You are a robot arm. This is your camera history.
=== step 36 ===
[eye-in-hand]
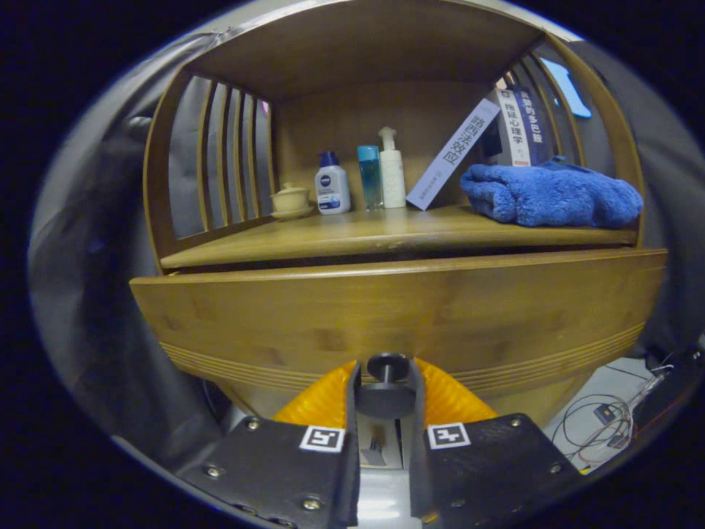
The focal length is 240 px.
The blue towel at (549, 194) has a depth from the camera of 13.3 centimetres.
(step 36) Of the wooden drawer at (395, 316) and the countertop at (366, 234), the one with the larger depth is the countertop.
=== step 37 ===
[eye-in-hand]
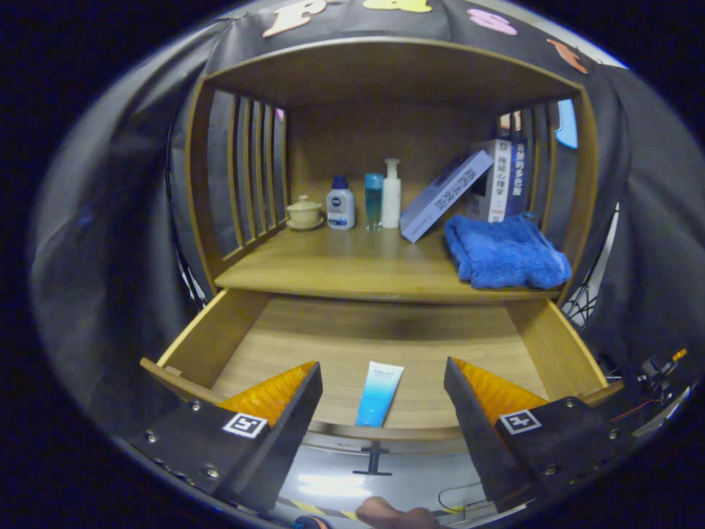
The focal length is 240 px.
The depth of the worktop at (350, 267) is 36.5 centimetres.
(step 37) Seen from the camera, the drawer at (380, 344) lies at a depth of 36.2 centimetres.
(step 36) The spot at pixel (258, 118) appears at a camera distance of 45.0 centimetres.
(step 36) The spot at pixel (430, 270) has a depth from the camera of 12.4 centimetres.
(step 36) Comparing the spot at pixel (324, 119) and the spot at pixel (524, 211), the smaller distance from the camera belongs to the spot at pixel (524, 211).
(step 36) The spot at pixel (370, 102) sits 42.8 centimetres from the camera.
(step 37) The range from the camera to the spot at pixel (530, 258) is 25.2 centimetres.
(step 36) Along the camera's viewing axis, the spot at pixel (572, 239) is 12.9 centimetres out.
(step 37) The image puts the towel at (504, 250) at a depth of 27.0 centimetres.
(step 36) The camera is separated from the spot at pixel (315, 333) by 14.8 centimetres.
